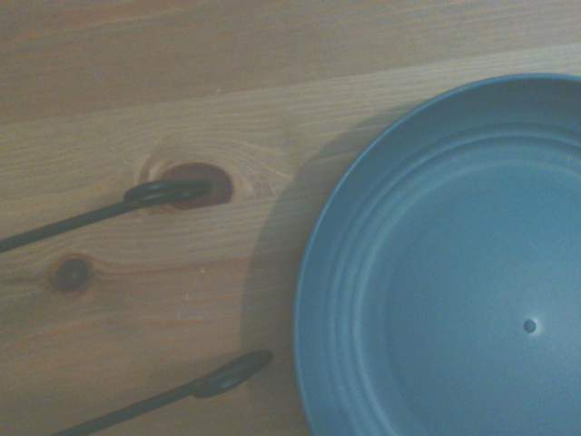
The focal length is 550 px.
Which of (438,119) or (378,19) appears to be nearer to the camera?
(438,119)

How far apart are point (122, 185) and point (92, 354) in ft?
0.219

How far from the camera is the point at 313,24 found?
235mm

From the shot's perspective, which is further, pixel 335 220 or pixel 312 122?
pixel 312 122

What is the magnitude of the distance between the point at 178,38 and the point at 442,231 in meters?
0.135

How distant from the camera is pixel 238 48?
23.3cm

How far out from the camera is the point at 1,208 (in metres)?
0.219

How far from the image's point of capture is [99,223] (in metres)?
0.220

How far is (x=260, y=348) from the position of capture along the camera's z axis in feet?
0.716

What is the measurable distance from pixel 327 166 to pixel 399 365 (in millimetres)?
84

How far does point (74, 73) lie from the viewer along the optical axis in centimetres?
22.9

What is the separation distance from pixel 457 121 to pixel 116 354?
160mm

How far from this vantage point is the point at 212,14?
23.4 centimetres

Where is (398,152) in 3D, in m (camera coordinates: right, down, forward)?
(0.041, -0.025, 0.212)

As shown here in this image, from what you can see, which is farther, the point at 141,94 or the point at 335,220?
the point at 141,94

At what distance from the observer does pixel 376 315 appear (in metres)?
0.216

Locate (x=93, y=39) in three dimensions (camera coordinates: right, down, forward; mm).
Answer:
(-82, -74, 231)

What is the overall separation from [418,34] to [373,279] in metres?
0.106

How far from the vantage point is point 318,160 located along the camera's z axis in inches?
9.00

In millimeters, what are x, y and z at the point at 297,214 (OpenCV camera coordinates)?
(3, -1, 225)

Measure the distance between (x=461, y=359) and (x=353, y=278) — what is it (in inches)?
2.06
